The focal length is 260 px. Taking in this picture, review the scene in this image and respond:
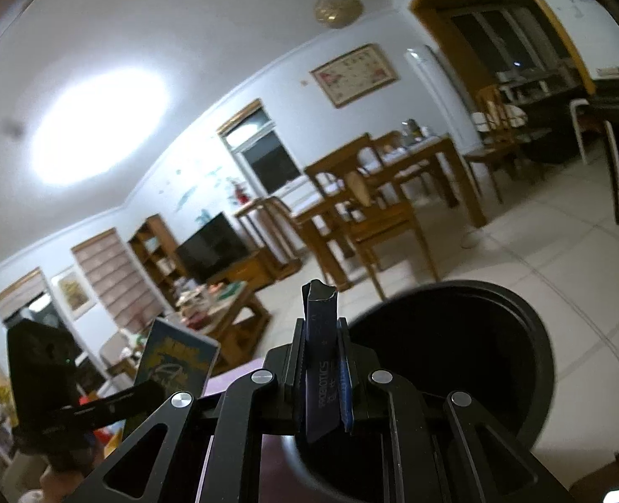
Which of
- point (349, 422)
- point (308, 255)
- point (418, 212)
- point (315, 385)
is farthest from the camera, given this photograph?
point (308, 255)

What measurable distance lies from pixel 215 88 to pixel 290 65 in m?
1.075

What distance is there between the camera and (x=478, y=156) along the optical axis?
1.918 metres

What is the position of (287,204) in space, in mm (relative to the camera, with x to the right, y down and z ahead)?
(-321, -694, 3739)

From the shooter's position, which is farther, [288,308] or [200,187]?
[200,187]

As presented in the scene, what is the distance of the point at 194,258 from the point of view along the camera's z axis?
383.3 cm

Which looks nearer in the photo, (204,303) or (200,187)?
(204,303)

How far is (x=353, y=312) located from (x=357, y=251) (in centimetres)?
44.9

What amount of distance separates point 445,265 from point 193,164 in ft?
12.337

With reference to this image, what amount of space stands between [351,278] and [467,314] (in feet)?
6.723

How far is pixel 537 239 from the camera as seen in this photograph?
45.21 inches

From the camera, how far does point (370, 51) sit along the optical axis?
2709 mm

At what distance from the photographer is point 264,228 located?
364.5 centimetres

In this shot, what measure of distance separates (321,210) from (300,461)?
71.45 inches

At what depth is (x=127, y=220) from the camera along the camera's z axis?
411.7 cm

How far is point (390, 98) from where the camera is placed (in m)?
2.946

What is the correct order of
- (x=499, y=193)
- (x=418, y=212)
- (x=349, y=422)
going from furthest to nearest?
(x=418, y=212), (x=499, y=193), (x=349, y=422)

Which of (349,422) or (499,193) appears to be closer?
(349,422)

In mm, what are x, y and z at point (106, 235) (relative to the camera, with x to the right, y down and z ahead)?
(-3620, -342, 3565)

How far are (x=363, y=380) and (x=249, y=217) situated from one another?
3.642 meters

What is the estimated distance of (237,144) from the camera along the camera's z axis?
354.5cm

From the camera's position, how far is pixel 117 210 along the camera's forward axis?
154.70 inches

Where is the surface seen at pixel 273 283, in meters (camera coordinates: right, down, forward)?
(-0.495, 0.439, 3.544)
